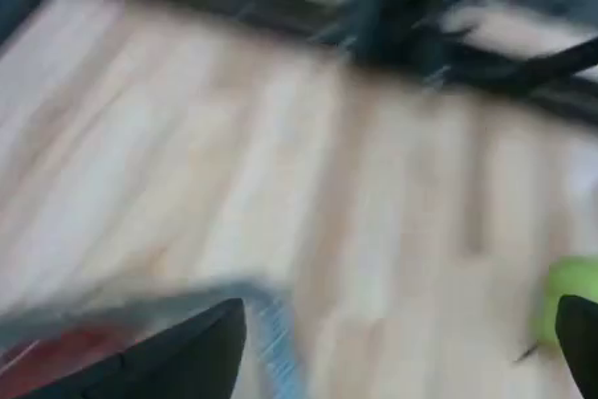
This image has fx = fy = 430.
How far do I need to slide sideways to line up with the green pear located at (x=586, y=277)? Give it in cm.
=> Right by 16.4 centimetres.
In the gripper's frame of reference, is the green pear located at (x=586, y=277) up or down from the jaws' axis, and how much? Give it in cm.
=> Down by 8.3 centimetres.
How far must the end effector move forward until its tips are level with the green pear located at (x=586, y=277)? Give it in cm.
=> 20.6 centimetres.
